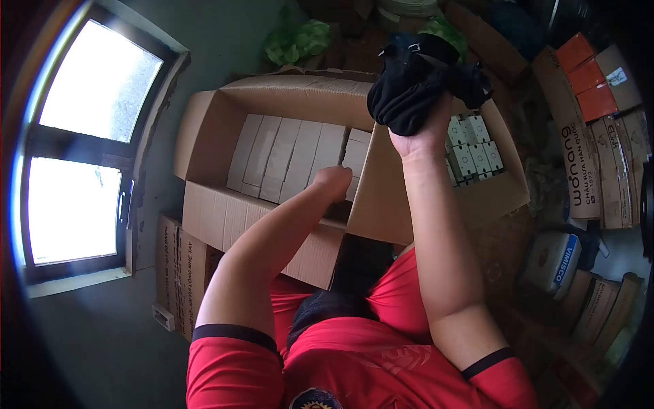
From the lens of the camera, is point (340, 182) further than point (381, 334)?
Yes

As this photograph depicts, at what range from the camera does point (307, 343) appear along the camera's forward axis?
34.1cm

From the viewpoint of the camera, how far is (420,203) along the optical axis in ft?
0.850

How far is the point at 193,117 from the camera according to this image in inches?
19.28

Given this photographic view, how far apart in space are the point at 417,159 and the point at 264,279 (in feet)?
0.870

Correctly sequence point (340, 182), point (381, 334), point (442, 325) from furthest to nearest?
point (340, 182), point (381, 334), point (442, 325)

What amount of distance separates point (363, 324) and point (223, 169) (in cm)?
63.6

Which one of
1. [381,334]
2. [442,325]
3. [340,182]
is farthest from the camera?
[340,182]

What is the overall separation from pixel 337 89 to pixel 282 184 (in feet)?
1.098

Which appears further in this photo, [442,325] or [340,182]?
[340,182]

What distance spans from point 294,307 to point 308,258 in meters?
0.189

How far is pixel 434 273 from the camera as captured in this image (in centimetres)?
26.2

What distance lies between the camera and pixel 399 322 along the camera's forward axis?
36.3 centimetres

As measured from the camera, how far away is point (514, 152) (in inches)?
19.15

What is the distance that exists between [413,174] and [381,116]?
0.085m

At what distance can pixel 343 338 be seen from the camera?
1.071 ft

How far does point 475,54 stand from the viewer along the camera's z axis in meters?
0.869

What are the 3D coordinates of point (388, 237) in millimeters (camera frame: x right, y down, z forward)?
(100, 55, 408)

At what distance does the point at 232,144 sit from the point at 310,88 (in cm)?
38.4

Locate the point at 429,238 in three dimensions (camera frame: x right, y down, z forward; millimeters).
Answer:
(121, 38, 259)

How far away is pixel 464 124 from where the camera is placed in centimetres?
63.7

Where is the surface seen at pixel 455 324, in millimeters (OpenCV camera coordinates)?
(169, 166, 236)
